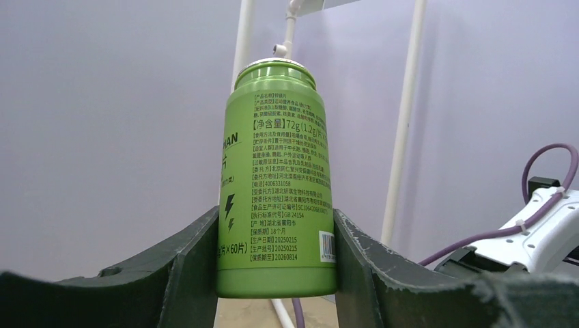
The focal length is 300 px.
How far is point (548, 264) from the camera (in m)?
0.298
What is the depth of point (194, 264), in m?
0.094
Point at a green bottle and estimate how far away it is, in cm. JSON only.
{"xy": [276, 252], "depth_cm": 10.2}
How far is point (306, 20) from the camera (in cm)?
100.8
